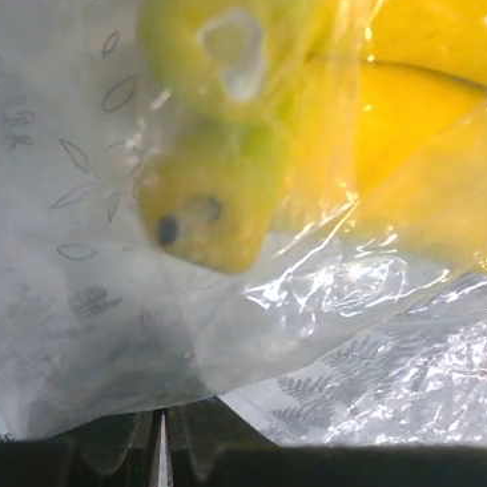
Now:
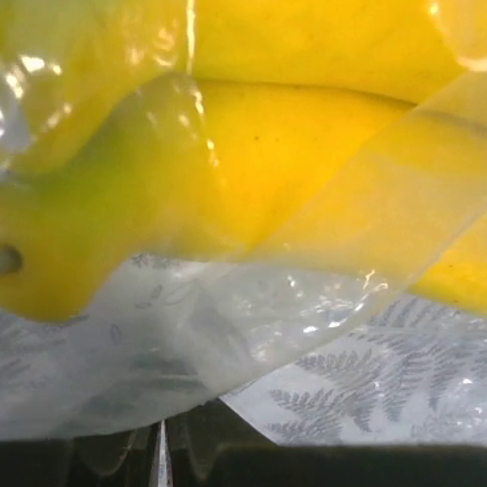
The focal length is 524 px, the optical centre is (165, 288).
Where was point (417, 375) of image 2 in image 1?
[406, 359]
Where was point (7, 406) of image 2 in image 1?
[29, 396]
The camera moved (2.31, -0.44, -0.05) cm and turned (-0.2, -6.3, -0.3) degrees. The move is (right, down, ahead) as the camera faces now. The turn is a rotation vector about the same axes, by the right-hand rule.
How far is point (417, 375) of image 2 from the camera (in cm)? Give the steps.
Same point in image 1: (406, 359)
Lens distortion: small
With the camera's turn undone = (406, 359) rotated by (0.2, 6.3, 0.3) degrees = (479, 363)
Disparity in x = 479 - 417 = 62 px
Pixels from centre = 479 - 165 = 314 px
Depth = (focal length * move right - pixels from centre * move ahead) / disparity = (524 * 2.31 - 314 * (-0.05)) / 62 = (1210.44 - (-15.7)) / 62 = 1226.14 / 62 = 19.8 cm
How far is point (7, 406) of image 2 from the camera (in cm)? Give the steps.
Same point in image 1: (29, 396)
Lens distortion: small
With the camera's turn undone = (29, 396) rotated by (0.2, 6.3, 0.3) degrees = (89, 391)
Disparity in x = 89 - 7 = 82 px
Pixels from centre = 89 - 165 = -76 px
Depth = (focal length * move right - pixels from centre * move ahead) / disparity = (524 * 2.31 - (-76) * (-0.05)) / 82 = (1210.44 - 3.8) / 82 = 1206.64 / 82 = 14.7 cm
